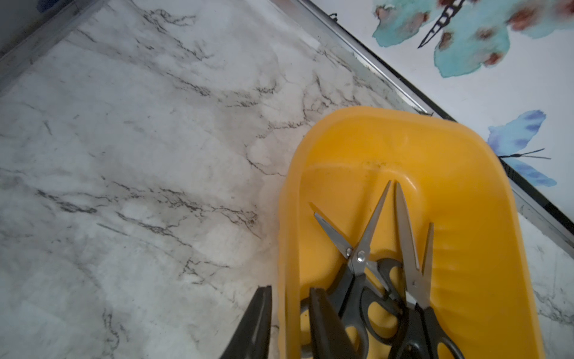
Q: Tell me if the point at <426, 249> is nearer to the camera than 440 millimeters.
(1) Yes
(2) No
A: 1
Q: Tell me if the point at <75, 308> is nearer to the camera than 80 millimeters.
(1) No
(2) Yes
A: 1
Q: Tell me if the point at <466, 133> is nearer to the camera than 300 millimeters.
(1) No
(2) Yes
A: 2
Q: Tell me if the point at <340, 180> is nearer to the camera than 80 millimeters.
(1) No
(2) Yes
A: 1
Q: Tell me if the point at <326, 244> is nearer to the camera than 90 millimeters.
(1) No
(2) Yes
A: 1
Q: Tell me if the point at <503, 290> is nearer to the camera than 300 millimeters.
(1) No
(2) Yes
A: 2
